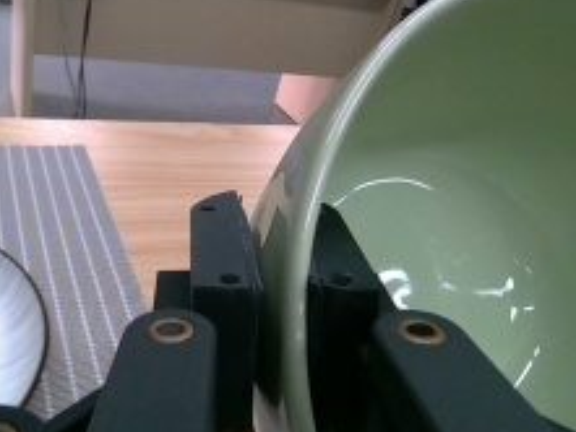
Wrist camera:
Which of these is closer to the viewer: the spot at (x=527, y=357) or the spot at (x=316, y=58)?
The closer one is the spot at (x=527, y=357).
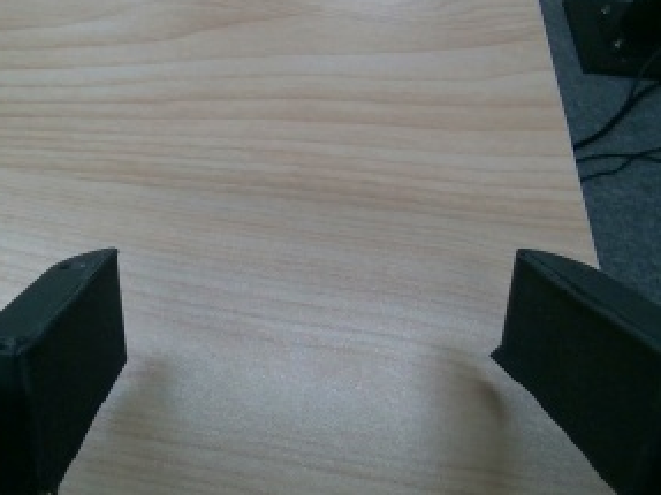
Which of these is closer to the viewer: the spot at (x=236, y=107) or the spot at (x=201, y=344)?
The closer one is the spot at (x=201, y=344).
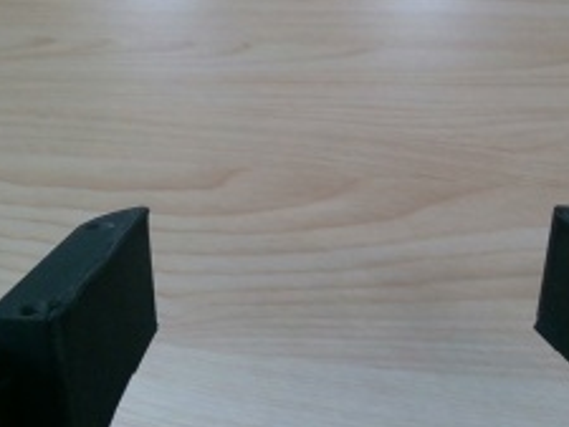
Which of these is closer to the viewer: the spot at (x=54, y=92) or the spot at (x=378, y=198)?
The closer one is the spot at (x=378, y=198).
